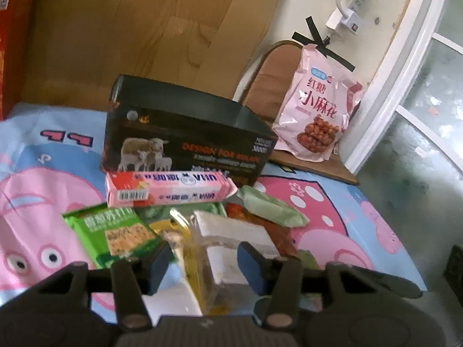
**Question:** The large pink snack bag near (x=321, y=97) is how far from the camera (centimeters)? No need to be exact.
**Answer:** roughly 42 centimeters

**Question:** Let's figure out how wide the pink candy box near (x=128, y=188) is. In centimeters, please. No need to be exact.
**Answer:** roughly 3 centimeters

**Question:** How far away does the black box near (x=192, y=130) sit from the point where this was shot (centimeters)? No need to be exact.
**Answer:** roughly 25 centimeters

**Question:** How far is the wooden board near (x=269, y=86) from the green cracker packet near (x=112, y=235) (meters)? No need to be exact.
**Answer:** roughly 0.44 meters

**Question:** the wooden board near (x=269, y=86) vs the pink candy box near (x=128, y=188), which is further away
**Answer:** the wooden board

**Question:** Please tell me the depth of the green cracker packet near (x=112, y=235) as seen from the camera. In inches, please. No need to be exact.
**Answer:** roughly 7 inches

